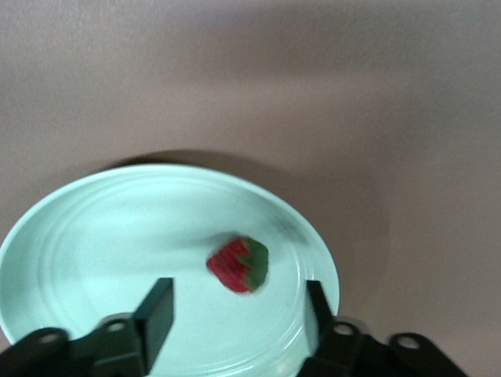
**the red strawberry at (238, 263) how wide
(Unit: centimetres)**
3.1 cm

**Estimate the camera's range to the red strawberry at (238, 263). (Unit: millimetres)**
191 mm

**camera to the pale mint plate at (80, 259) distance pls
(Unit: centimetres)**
20.7 cm

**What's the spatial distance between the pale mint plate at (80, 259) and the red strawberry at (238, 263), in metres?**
0.099 m

